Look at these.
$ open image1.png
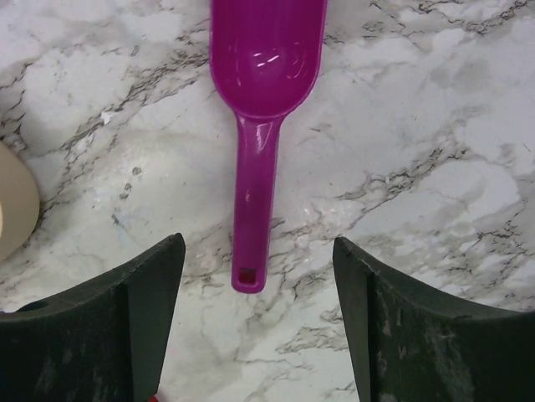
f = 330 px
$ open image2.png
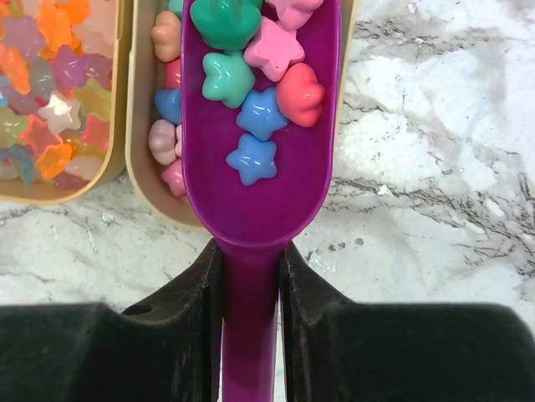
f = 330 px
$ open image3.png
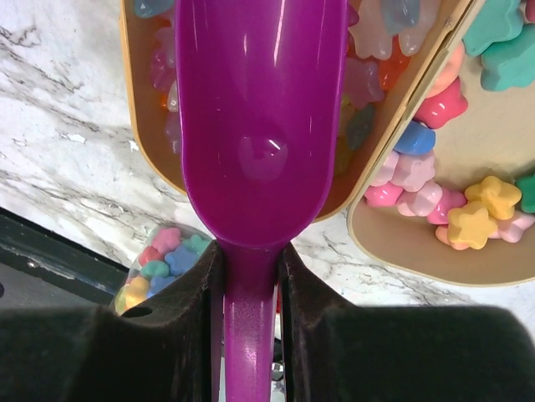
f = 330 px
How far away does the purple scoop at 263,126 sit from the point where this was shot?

13.2 centimetres

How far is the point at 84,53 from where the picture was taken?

17.0 centimetres

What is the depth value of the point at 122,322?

4.0 centimetres

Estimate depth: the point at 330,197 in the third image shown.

15.7 centimetres

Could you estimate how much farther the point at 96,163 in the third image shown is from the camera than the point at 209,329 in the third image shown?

14.2 centimetres

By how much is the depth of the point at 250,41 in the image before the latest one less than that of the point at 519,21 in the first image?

10.0 centimetres

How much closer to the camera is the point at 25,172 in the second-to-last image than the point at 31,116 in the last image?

3.3 centimetres

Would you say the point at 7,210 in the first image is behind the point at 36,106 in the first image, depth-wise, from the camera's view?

No

